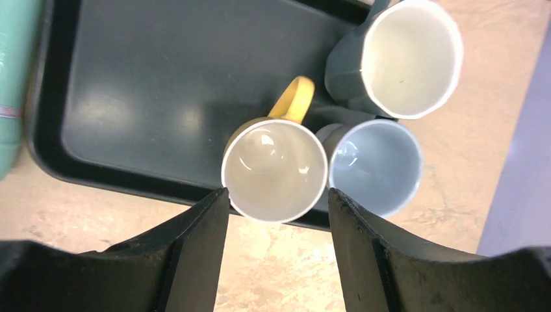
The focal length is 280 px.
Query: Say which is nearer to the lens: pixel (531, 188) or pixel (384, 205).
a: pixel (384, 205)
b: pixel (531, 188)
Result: a: pixel (384, 205)
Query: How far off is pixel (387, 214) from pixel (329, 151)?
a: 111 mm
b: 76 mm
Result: b: 76 mm
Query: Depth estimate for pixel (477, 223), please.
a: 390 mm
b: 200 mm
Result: a: 390 mm
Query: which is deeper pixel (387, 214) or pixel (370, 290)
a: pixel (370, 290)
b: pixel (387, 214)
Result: b: pixel (387, 214)
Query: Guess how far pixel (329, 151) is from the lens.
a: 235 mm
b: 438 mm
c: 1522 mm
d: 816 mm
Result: a: 235 mm
